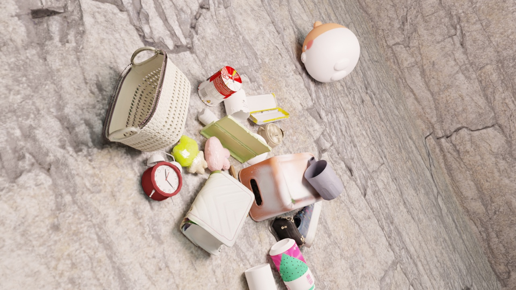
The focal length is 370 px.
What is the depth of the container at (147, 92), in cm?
91.3
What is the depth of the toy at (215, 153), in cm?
110.9
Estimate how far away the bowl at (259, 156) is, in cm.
124.8
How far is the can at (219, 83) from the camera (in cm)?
116.8
